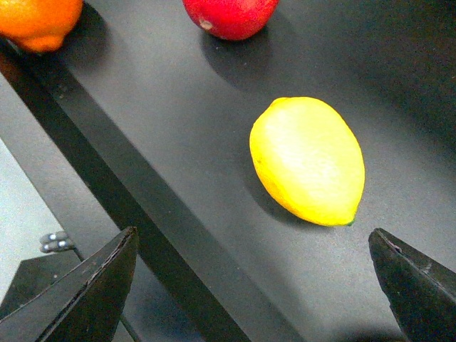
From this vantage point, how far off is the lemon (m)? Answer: 0.155 m
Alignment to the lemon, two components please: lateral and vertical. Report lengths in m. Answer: 0.035 m to the right, 0.002 m up
